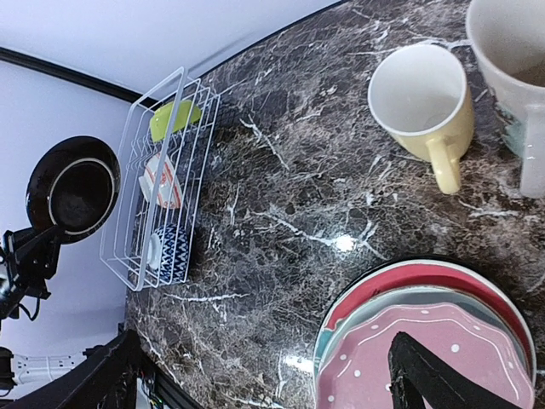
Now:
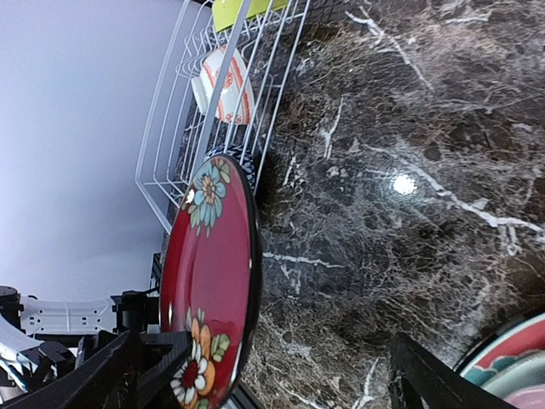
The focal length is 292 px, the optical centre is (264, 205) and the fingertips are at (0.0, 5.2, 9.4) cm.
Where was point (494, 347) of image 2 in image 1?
[332, 312]
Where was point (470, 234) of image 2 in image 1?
[316, 254]
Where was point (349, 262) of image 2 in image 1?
[252, 290]
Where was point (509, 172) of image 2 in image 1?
[334, 210]
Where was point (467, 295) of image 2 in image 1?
[322, 292]
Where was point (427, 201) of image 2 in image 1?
[290, 240]
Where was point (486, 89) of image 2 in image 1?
[318, 161]
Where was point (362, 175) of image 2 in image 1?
[253, 232]
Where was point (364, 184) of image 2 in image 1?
[254, 237]
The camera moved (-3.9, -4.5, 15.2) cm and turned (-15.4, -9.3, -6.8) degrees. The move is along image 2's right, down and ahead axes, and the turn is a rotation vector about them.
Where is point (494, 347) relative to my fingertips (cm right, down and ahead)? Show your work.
Match in image 1: (332, 312)
Lens distortion: too large to triangulate
Depth by eye ≈ 12.7 cm
Right of the camera ≈ 14.3 cm
Down from the camera ≈ 8.8 cm
From the fingertips = (right, down, depth) - fingertips = (14.3, 8.8, 12.7) - (0.0, 5.2, 9.4) = (14.3, 3.6, 3.3) cm
If I closed now, would that point be between the fingertips? no
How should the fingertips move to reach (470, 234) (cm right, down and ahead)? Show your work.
Match in image 1: (316, 254)
Lens distortion: too large to triangulate
Depth by eye ≈ 18.2 cm
Right of the camera ≈ 15.5 cm
Down from the camera ≈ 2.2 cm
From the fingertips = (right, down, depth) - fingertips = (15.5, 2.2, 18.2) - (0.0, 5.2, 9.4) = (15.5, -3.0, 8.8) cm
If I closed now, would that point be between the fingertips? no
